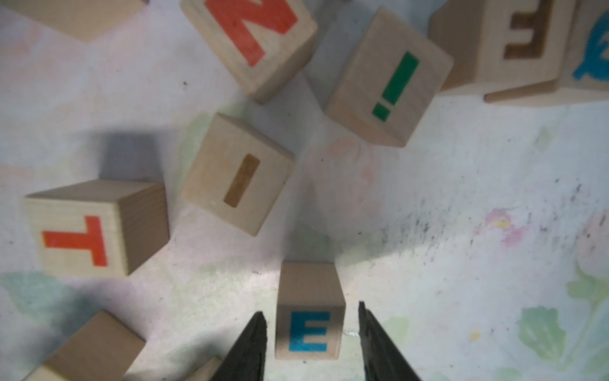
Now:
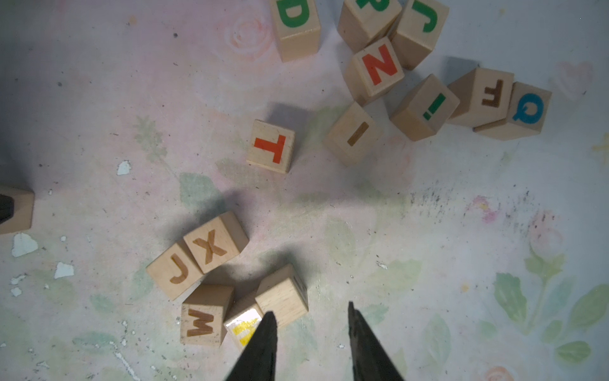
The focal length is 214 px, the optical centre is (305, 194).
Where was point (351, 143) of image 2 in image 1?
[233, 202]
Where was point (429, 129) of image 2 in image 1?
[389, 138]
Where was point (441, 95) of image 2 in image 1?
[408, 58]
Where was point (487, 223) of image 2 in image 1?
[509, 246]
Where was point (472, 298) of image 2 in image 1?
[485, 346]
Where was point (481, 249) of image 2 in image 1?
[499, 283]
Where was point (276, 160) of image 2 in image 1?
[99, 262]
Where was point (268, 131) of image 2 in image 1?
[61, 214]
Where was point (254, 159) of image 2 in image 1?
[57, 269]
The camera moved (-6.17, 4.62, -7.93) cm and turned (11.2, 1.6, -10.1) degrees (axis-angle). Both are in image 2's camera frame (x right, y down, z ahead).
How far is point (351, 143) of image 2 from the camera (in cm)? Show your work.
Match in image 1: (233, 202)
Lens distortion: small
Without the rotation = (233, 202) rotated by (-11.2, -1.6, 10.1) degrees = (221, 231)
Shift in x = 221 − 351 = -130 px
Pixels from centre = 221 − 305 = -84 px
Depth = (focal length × move right − pixels from centre × move ahead) ÷ shift = (214 × (-6.17) − (-84) × (-7.93)) ÷ (-130) = (-1320.38 − 666.12) ÷ (-130) = -1986.5 ÷ (-130) = 15.3 cm
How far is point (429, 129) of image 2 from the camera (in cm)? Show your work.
Match in image 1: (389, 138)
Lens distortion: small
Without the rotation = (389, 138) rotated by (-11.2, -1.6, 10.1) degrees = (385, 196)
Shift in y = 196 − 129 = 67 px
Pixels from centre = 196 − 194 = 2 px
Depth = (focal length × move down − pixels from centre × move ahead) ÷ shift = (214 × 4.62 − 2 × (-7.93)) ÷ 67 = (988.68 − (-15.86)) ÷ 67 = 1004.54 ÷ 67 = 15.0 cm
